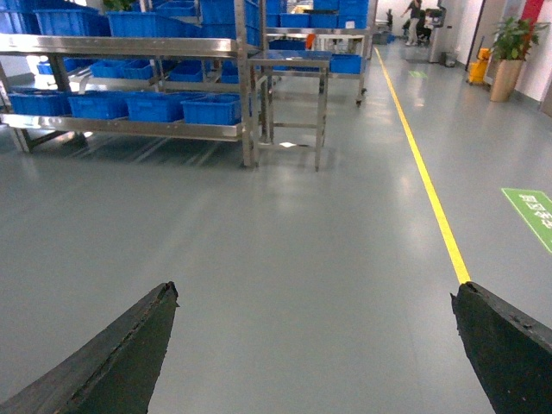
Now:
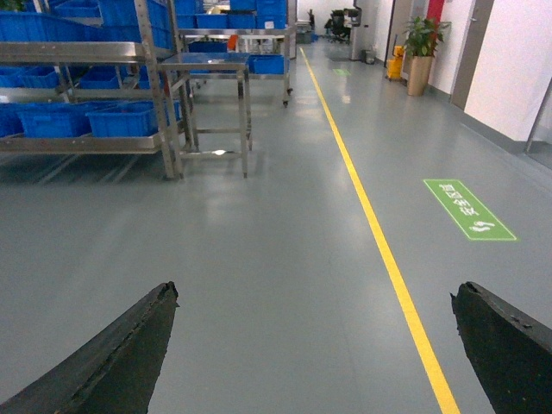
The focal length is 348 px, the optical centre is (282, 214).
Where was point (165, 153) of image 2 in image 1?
[244, 142]
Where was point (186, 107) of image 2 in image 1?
[266, 101]
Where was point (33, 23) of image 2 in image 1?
[148, 21]
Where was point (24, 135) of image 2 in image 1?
[128, 119]
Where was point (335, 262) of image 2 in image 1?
[403, 259]
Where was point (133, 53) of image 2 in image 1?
[228, 48]
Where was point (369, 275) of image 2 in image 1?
[437, 275]
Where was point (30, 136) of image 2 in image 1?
[133, 120]
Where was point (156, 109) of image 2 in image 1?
[241, 100]
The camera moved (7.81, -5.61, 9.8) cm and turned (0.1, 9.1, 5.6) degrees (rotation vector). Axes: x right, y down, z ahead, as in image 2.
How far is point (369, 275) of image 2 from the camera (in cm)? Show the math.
In image 1: (437, 275)
Lens distortion: small
Without the rotation = (437, 275) rotated by (-0.1, -9.1, -5.6) degrees = (380, 260)
Shift in y = 260 - 275 = -15 px
Pixels from centre = 260 - 214 = 46 px
Depth = (focal length * move down - pixels from centre * move ahead) / shift = (348 * (-5.61) - 46 * 9.8) / (-15) = (-1952.28 - 450.8) / (-15) = -2403.08 / (-15) = 160.2 cm
